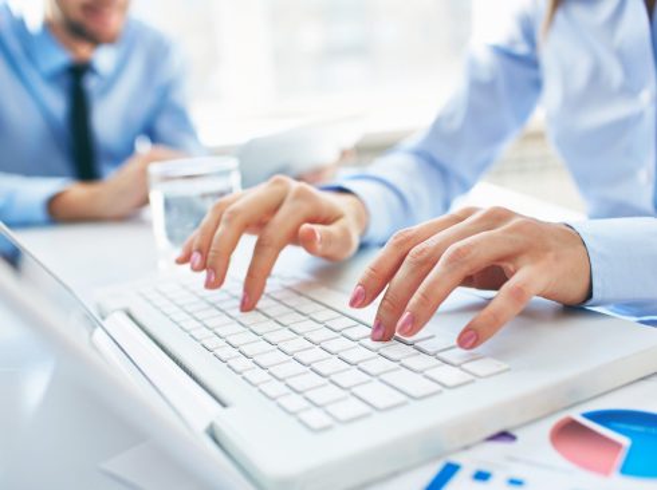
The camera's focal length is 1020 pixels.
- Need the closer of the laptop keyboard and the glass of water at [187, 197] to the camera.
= laptop keyboard
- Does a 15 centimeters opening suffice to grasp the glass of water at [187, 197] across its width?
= yes
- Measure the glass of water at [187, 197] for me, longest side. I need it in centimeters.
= 9.9
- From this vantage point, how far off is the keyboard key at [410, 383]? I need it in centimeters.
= 48.7
